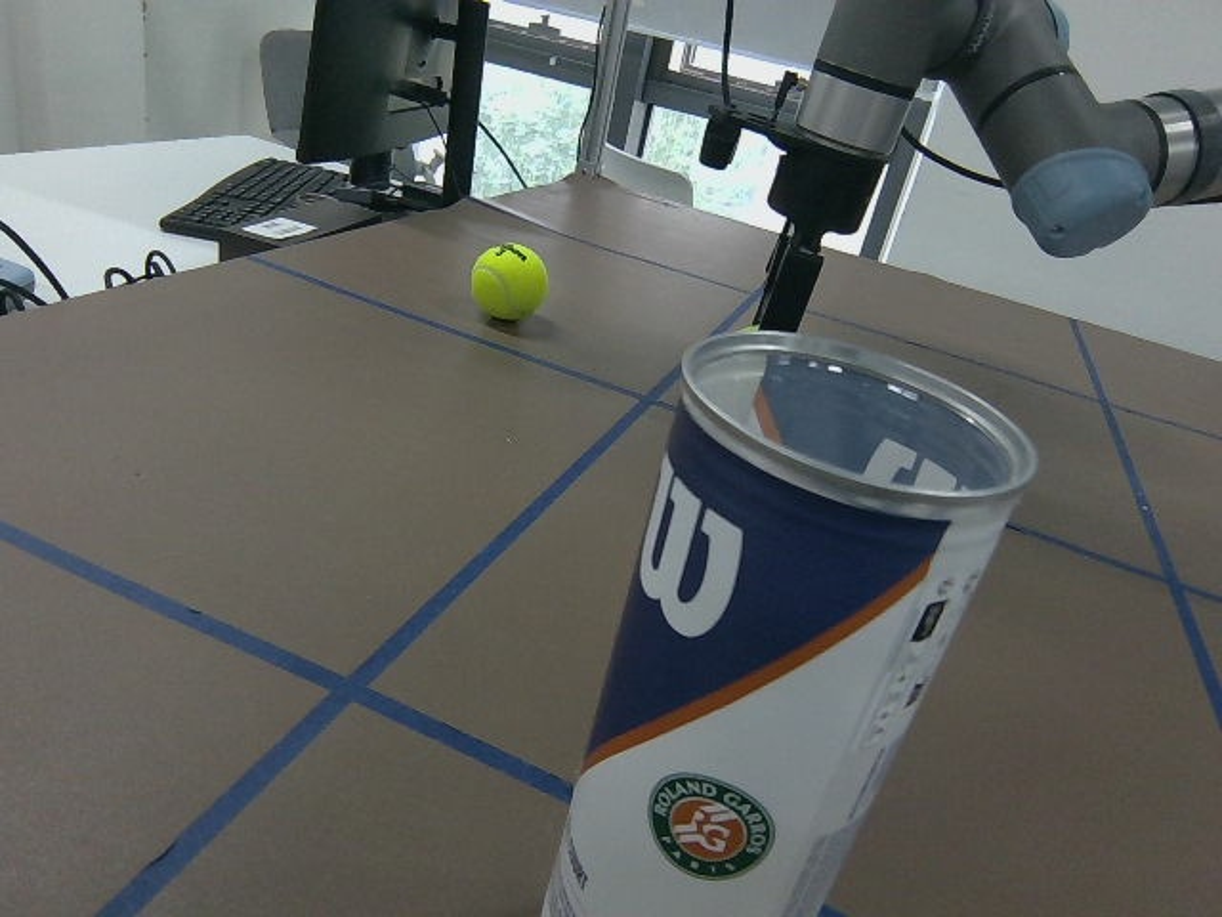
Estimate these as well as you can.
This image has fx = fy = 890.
> How wide must the gripper open to fit around the yellow-green felt tennis ball at pixel [506, 276]? Tell me briefly.
The estimated width of the yellow-green felt tennis ball at pixel [506, 276] is 6.5cm.
> Say the depth of the yellow-green felt tennis ball at pixel [506, 276]. Tell me briefly.
The camera sees the yellow-green felt tennis ball at pixel [506, 276] at a depth of 76.3cm.
